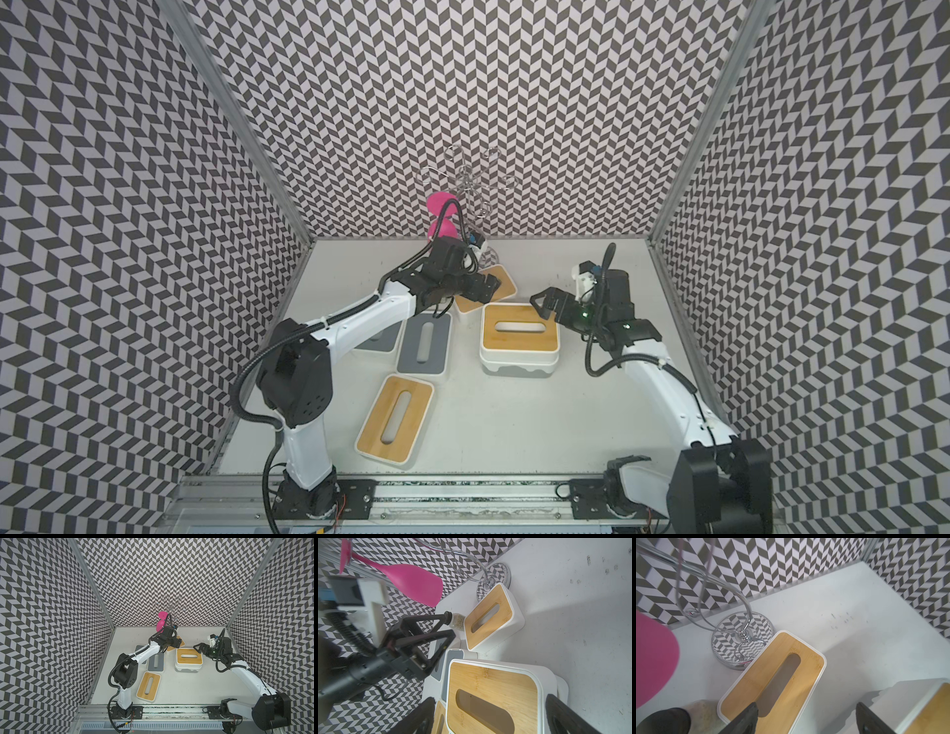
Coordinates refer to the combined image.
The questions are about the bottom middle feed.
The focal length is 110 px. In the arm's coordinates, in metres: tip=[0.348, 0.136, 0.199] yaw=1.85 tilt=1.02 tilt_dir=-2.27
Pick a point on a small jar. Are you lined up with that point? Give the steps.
Small jar: at (456, 620)
Where the gripper would land if lowered vertically: (512, 697)
Error right in the image ~ -0.222 m
Error up in the image ~ 0.192 m
Image right, in the arm's axes = (cos(yaw), sin(yaw)) = (cos(1.85), sin(1.85)) = (-0.276, 0.961)
Image up, in the arm's axes = (-sin(yaw), cos(yaw)) = (-0.961, -0.276)
Move = error right * image right + error up * image up = -0.222 * (-0.276, 0.961) + 0.192 * (-0.961, -0.276) = (-0.123, -0.266) m
Goal = tip + move = (0.348, 0.136) + (-0.123, -0.266) = (0.225, -0.130) m
Length of the move = sqrt((-0.123)**2 + (-0.266)**2) = 0.293 m
Lined up (within 0.02 m)? 0.293 >= 0.02, so no
